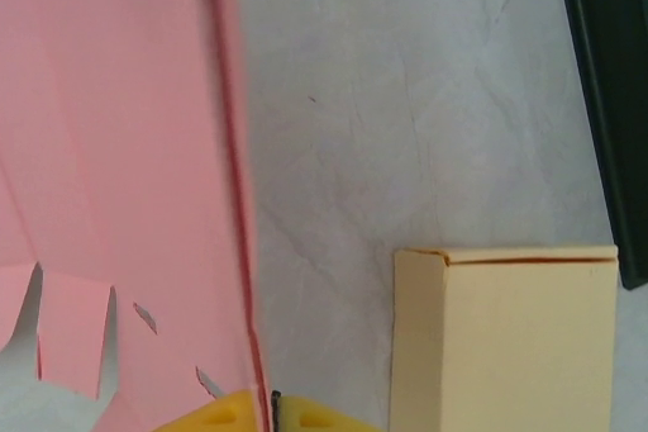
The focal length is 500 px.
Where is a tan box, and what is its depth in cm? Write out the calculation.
Location: (504, 332)
Edge pixels: (391, 386), (611, 393)
Span in the image = √((611 − 391)² + (393 − 386)²) = 220 px
Actual span ≈ 11.2 cm
Distance from the camera = focal length × actual span ÷ span in the image = 500 × 11.2 ÷ 220 = 25.5 cm
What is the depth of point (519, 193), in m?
0.286
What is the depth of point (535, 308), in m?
0.242
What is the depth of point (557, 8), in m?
0.287
